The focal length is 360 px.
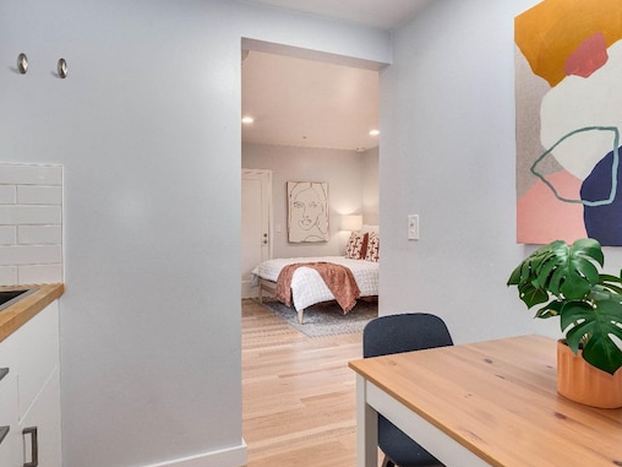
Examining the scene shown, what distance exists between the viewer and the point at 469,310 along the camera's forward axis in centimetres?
166

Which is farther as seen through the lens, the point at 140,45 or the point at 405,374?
the point at 140,45

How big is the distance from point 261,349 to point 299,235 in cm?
300

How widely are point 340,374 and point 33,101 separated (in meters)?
2.62

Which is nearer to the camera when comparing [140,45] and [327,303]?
[140,45]

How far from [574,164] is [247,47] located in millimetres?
1537

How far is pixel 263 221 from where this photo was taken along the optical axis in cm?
598

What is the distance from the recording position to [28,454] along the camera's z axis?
3.55 ft

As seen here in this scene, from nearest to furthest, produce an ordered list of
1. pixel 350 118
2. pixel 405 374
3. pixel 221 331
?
pixel 405 374
pixel 221 331
pixel 350 118

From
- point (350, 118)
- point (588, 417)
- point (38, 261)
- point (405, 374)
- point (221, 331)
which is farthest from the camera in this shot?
point (350, 118)

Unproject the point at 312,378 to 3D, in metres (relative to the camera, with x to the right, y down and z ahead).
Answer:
(0.01, 1.13, 2.80)

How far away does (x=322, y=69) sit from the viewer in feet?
10.3

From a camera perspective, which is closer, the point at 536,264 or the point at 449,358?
the point at 536,264

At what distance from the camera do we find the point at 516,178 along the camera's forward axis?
1457 mm

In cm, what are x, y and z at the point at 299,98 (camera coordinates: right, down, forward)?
(-14, -147, 389)

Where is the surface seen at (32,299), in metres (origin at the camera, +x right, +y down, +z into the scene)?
(-0.95, 0.23, 1.16)

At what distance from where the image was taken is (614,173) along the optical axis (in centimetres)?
114

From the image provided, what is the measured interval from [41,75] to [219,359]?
1474 millimetres

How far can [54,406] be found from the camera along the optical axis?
137 centimetres

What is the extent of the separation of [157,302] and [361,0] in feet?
5.82

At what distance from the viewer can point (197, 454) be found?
1.67 m

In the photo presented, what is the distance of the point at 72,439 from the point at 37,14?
180cm

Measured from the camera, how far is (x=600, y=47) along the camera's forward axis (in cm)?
117
